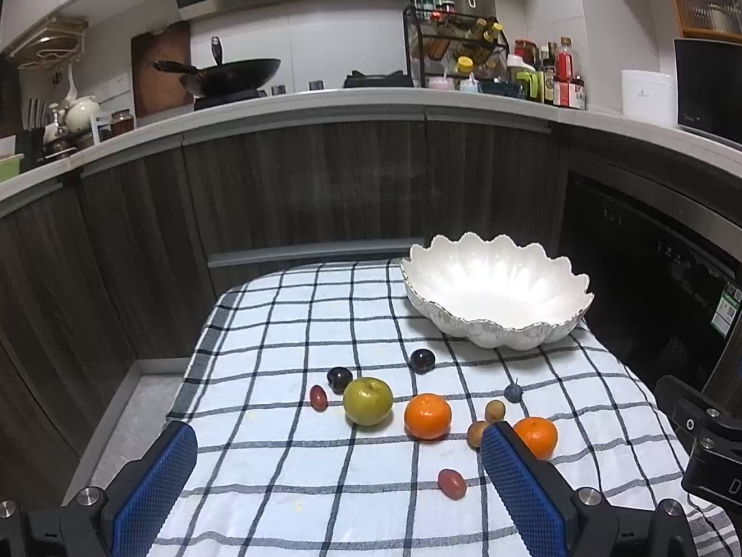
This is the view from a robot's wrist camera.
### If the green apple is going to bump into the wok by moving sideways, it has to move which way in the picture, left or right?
Left

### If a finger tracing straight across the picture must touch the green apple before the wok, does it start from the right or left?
Right

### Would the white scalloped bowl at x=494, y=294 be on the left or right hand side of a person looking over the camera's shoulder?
Right

